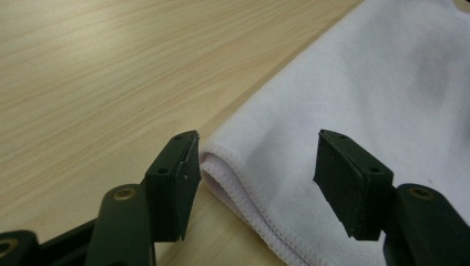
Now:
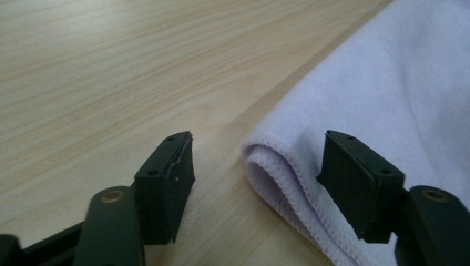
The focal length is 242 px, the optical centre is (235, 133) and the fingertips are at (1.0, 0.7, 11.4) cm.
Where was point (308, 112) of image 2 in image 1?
[256, 117]
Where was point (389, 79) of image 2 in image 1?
[344, 81]
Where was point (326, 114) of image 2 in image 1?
[277, 117]
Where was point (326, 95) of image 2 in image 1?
[278, 99]
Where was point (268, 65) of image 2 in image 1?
[235, 78]
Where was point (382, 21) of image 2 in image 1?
[343, 27]
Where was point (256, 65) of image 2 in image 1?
[223, 80]
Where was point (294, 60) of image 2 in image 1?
[260, 71]
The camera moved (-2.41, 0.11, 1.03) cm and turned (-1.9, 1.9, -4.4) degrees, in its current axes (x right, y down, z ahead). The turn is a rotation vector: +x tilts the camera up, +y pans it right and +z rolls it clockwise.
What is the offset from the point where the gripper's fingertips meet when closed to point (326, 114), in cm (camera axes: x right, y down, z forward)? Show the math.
In image 1: (277, 117)
Lens distortion: small
Without the rotation = (277, 117) rotated by (1.9, -1.9, 4.4) degrees = (270, 112)
Shift in x = 270 - 326 = -56 px
Pixels from centre = 270 - 235 = 35 px
Depth = (focal length · move right - pixels from centre · move ahead) / shift = (242 · (-2.41) - 35 · 1.03) / (-56) = (-583.22 - 36.05) / (-56) = -619.27 / (-56) = 11.1 cm
Right of the camera = (x - centre x) · depth / focal length = (326 - 235) · 11.1 / 242 = 4.2 cm
Down from the camera = (y - centre y) · depth / focal length = (114 - 133) · 11.1 / 242 = -0.9 cm
From the fingertips = (right, down, depth) - fingertips = (4.2, -0.9, 11.1) - (1.0, 0.7, 11.4) = (3.2, -1.6, -0.3) cm
If I closed now, would that point be between the fingertips? maybe
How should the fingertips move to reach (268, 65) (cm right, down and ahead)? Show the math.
In image 1: (235, 78)
Lens distortion: small
Without the rotation = (235, 78) rotated by (1.9, -1.9, 4.4) degrees = (232, 69)
Shift in x = 232 - 268 = -36 px
Pixels from centre = 232 - 235 = -3 px
Depth = (focal length · move right - pixels from centre · move ahead) / shift = (242 · (-2.41) - (-3) · 1.03) / (-36) = (-583.22 - (-3.09)) / (-36) = -580.13 / (-36) = 16.1 cm
Right of the camera = (x - centre x) · depth / focal length = (268 - 235) · 16.1 / 242 = 2.2 cm
Down from the camera = (y - centre y) · depth / focal length = (65 - 133) · 16.1 / 242 = -4.5 cm
From the fingertips = (right, down, depth) - fingertips = (2.2, -4.5, 16.1) - (1.0, 0.7, 11.4) = (1.2, -5.2, 4.7) cm
If I closed now, would that point be between the fingertips? no
